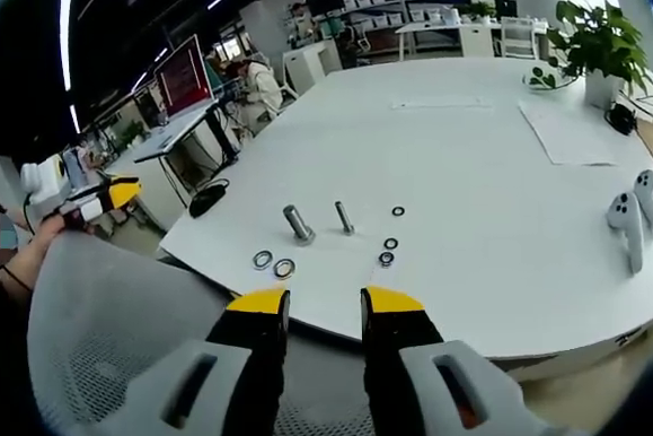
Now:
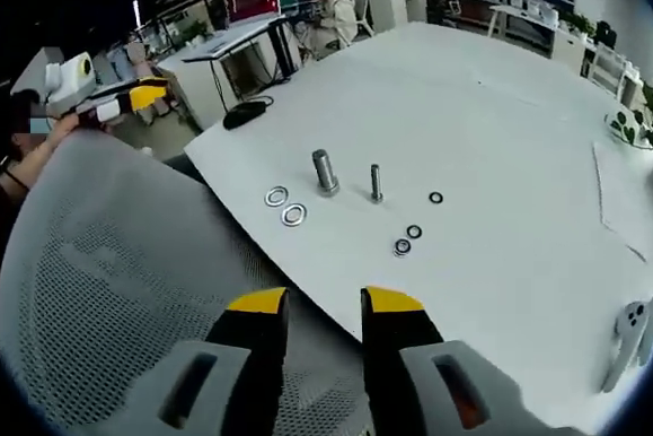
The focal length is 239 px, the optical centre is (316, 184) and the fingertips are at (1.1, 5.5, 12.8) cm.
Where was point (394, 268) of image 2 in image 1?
[384, 278]
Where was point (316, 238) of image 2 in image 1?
[310, 281]
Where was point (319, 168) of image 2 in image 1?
[292, 222]
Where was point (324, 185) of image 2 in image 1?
[300, 236]
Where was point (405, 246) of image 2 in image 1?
[388, 257]
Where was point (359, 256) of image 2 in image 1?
[350, 282]
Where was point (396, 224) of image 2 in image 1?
[373, 244]
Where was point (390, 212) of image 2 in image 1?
[364, 238]
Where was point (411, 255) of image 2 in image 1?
[395, 264]
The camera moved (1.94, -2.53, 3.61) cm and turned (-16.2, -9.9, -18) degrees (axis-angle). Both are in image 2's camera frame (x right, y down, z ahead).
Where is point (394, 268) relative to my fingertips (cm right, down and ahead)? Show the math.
Same point in image 1: (384, 278)
Lens distortion: too large to triangulate
Depth ~ 24.1 cm
Right of the camera ~ 8.6 cm
Down from the camera ~ 9.2 cm
From the fingertips = (right, down, depth) - fingertips = (8.6, 9.2, 24.1) - (1.1, 5.5, 12.8) = (7.5, 3.7, 11.3) cm
Between the fingers? no
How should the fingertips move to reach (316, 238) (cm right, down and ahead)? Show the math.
Same point in image 1: (310, 281)
Lens distortion: too large to triangulate
Depth ~ 28.9 cm
Right of the camera ~ 0.0 cm
Down from the camera ~ 6.7 cm
From the fingertips = (right, down, depth) - fingertips = (0.0, 6.7, 28.9) - (1.1, 5.5, 12.8) = (-1.1, 1.2, 16.1) cm
Between the fingers? no
